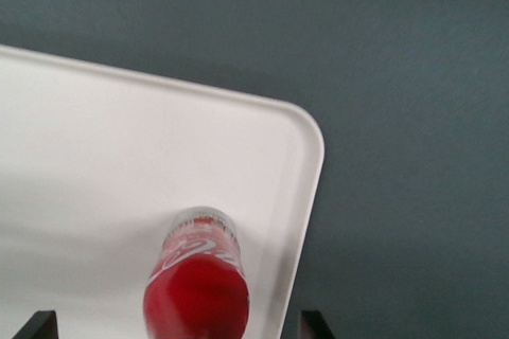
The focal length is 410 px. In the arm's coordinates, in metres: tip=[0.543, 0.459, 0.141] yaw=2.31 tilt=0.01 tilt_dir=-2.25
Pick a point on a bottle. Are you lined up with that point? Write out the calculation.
Bottle: at (196, 299)
Going straight down, the gripper lands at: (178, 294)
Offset right in the picture: about 0.008 m
Offset up in the picture: about -0.002 m
Picture right, in the arm's axes = (cos(yaw), sin(yaw)) = (cos(2.31), sin(2.31)) = (-0.674, 0.739)
Picture up, in the arm's axes = (-sin(yaw), cos(yaw)) = (-0.739, -0.674)
Move = offset right * picture right + offset up * picture up = 0.008 * (-0.674, 0.739) + (-0.002) * (-0.739, -0.674) = (-0.004, 0.007) m
New position = tip + move = (0.543, 0.459) + (-0.004, 0.007) = (0.539, 0.466) m
Distance to move = sqrt((-0.004)^2 + 0.007^2) = 0.008 m
Lined up (within 0.02 m)? 0.008 < 0.02, so yes
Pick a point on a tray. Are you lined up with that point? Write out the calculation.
Tray: at (23, 178)
Going straight down, the gripper lands at: (178, 294)
Offset right in the picture: about -0.123 m
Offset up in the picture: about 0.038 m
Picture right, in the arm's axes = (cos(yaw), sin(yaw)) = (cos(2.31), sin(2.31)) = (-0.674, 0.739)
Picture up, in the arm's axes = (-sin(yaw), cos(yaw)) = (-0.739, -0.674)
Move = offset right * picture right + offset up * picture up = -0.123 * (-0.674, 0.739) + 0.038 * (-0.739, -0.674) = (0.055, -0.117) m
New position = tip + move = (0.543, 0.459) + (0.055, -0.117) = (0.598, 0.342) m
Distance to move = sqrt(0.055^2 + (-0.117)^2) = 0.129 m
Lined up (within 0.02 m)? 0.129 >= 0.02, so no
